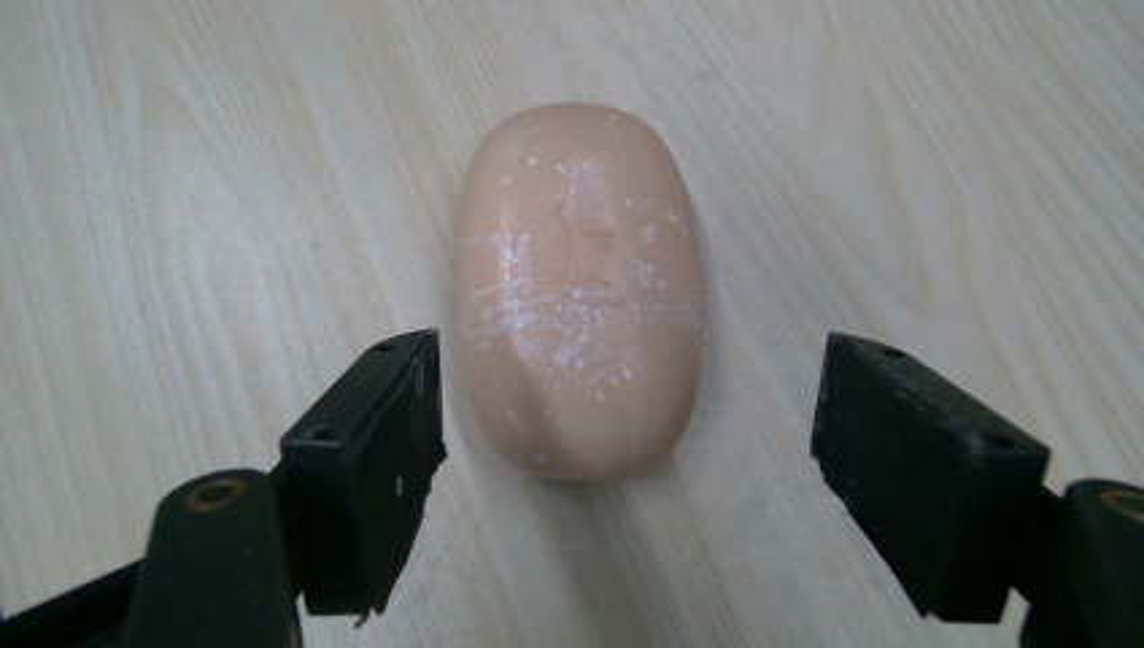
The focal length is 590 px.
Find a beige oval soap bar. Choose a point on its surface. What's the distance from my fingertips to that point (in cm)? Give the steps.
Where the fingertips would meet: pixel (616, 368), depth ~ 11.2 cm
Beige oval soap bar: pixel (578, 255), depth ~ 13.0 cm
Ahead = object depth - fingertip depth = 13.0 - 11.2 = 1.8 cm
Right of the fingertips ~ -0.7 cm
Down from the fingertips ~ -2.4 cm
Total distance = sqrt(ahead**2 + right**2 + down**2) = sqrt(1.8**2 + (-0.7)**2 + (-2.4)**2) = 3.1 cm
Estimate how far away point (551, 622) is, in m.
0.14
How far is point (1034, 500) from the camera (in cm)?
6.5
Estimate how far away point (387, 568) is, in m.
0.07
